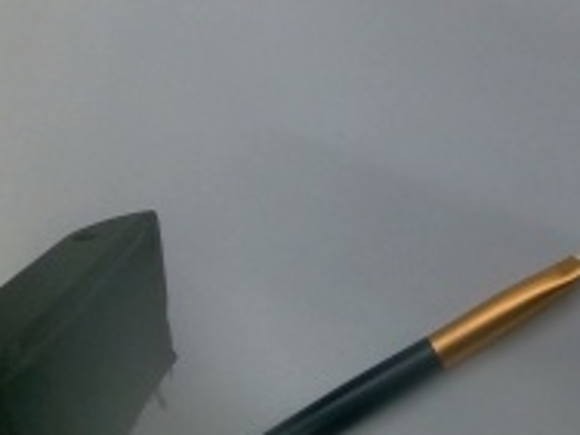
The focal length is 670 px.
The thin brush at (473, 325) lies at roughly 0.134 m from the camera.
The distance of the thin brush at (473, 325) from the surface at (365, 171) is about 0.047 m.
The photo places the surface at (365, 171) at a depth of 0.160 m.
